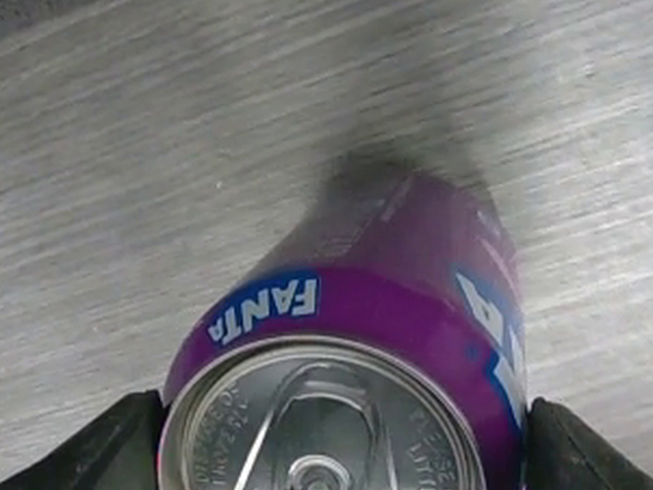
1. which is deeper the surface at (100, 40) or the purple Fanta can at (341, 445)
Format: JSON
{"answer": "surface at (100, 40)"}
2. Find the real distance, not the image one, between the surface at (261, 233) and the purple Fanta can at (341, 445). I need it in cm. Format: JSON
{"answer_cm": 13.1}
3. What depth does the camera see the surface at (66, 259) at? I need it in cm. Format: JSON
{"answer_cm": 26.6}
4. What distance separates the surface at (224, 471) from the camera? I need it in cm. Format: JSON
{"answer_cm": 13.4}
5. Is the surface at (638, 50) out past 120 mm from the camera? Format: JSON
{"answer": true}
